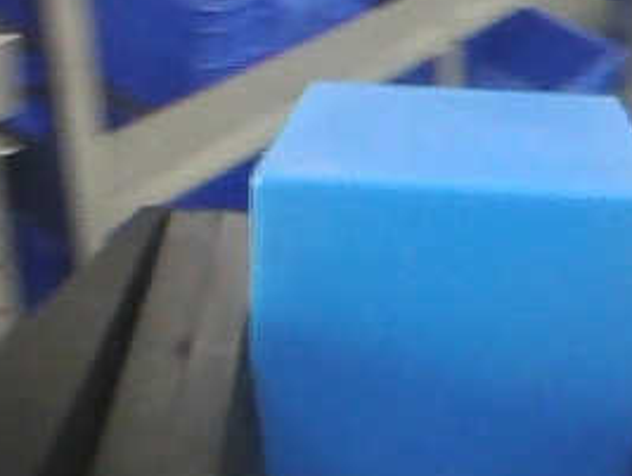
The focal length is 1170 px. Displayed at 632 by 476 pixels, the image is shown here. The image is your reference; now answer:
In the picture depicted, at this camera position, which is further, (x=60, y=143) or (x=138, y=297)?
(x=60, y=143)

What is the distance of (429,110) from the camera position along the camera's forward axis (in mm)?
107

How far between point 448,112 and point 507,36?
231.5cm

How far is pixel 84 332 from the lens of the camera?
0.097 m

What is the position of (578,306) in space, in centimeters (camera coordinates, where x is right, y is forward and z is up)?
(2.1, 9.5, -0.6)

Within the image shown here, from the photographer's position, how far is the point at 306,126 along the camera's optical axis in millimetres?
102

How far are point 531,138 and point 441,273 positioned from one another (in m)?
0.016

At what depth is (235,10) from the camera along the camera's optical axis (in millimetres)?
1277

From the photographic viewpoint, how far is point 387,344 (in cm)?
9.9

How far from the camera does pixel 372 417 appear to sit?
0.103m

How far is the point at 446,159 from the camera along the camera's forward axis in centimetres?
9.6

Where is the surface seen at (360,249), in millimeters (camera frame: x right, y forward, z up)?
(4, 95, -1)

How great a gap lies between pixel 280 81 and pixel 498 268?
1311 millimetres

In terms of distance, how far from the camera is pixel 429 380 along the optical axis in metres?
0.100

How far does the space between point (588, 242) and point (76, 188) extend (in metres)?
1.128

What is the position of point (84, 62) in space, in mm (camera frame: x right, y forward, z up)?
(-220, 1118, 167)

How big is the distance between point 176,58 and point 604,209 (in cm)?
126.1

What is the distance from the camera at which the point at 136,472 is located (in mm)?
88

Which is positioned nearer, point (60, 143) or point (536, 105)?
point (536, 105)
